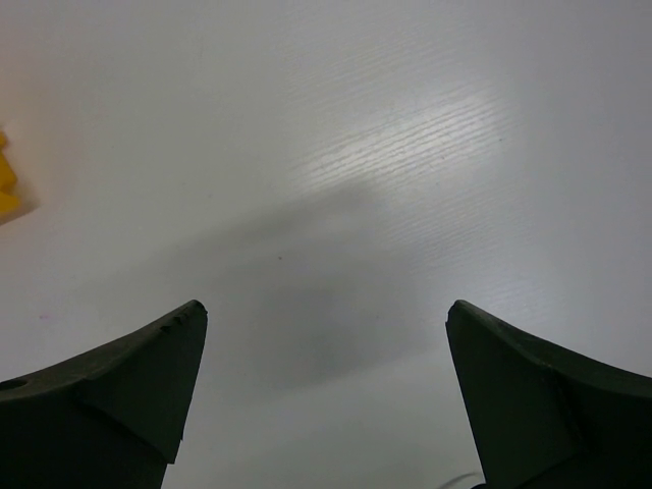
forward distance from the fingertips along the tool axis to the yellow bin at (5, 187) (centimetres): 14.4
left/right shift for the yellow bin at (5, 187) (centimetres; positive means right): -23.3
